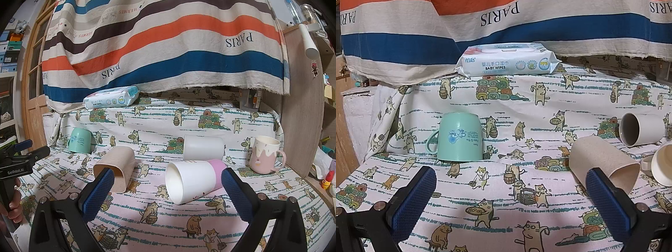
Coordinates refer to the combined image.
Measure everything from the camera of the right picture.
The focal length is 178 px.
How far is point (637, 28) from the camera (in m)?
0.308
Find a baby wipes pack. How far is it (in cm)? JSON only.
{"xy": [509, 62], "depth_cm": 34.5}
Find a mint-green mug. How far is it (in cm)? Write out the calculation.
Location: (458, 139)
Edge pixels: (459, 112), (459, 162)
Size in pixels = 162 - 112 = 50 px
Physical size ≈ 9.1 cm
Depth = focal length × physical size / size in pixels = 178 × 9.1 / 50 = 32.4 cm
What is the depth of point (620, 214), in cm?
6.2
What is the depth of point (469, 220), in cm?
19.3
